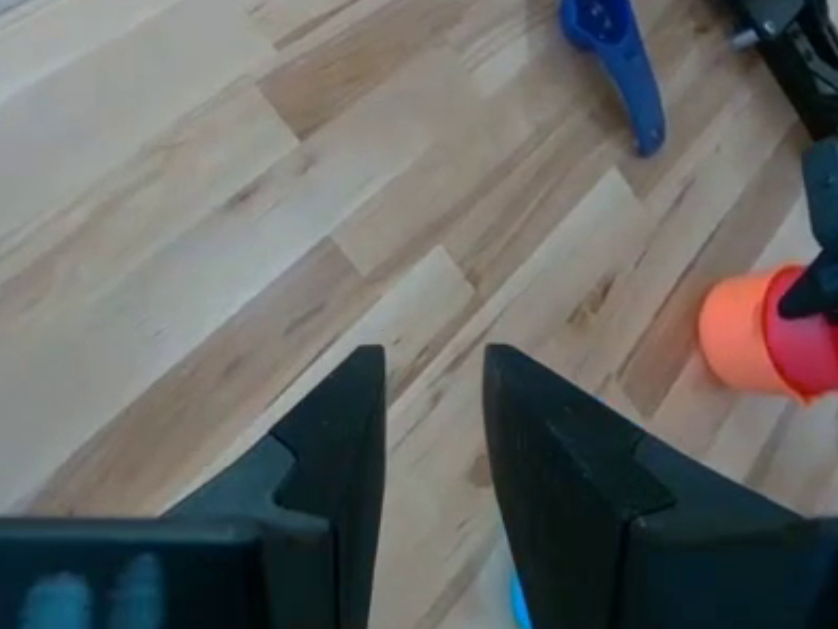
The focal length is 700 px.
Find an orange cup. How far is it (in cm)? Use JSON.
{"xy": [732, 339], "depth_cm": 43.9}
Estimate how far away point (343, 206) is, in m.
0.36
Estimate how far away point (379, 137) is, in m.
0.38
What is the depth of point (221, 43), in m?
0.35
